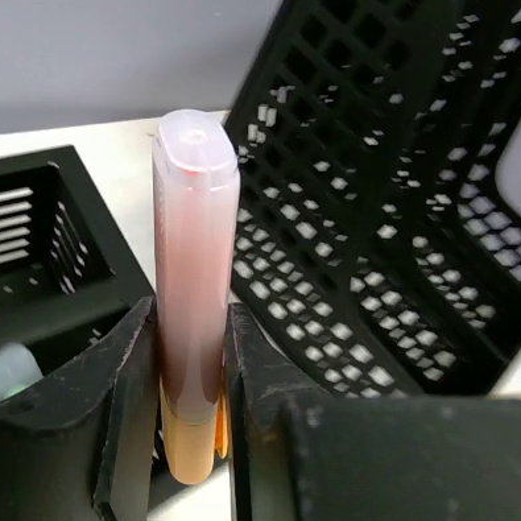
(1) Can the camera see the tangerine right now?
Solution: No
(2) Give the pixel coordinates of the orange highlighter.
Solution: [194, 264]
